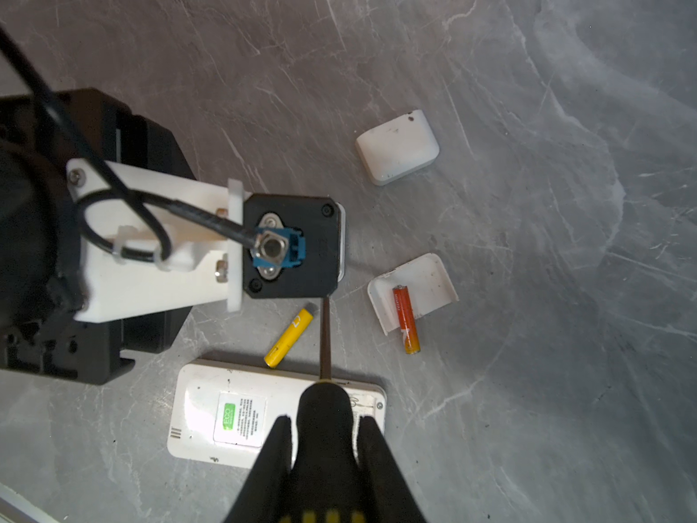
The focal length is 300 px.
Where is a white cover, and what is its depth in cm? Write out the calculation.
Pixel: (425, 282)
Edges: (374, 309), (447, 274)
Apparent size = √((447 − 374)² + (309 − 274)²) = 81 px
Actual size ≈ 5.7 cm
Distance from the camera = focal length × actual size ÷ apparent size = 300 × 5.7 ÷ 81 = 21.1 cm
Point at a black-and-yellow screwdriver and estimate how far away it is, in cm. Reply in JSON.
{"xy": [321, 403], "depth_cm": 8.8}
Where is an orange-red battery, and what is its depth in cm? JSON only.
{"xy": [406, 320], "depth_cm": 20.3}
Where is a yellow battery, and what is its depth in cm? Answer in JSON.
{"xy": [290, 336], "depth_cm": 20.6}
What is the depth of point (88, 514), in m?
0.202
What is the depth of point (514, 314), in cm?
21.3
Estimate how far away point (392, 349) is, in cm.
21.2
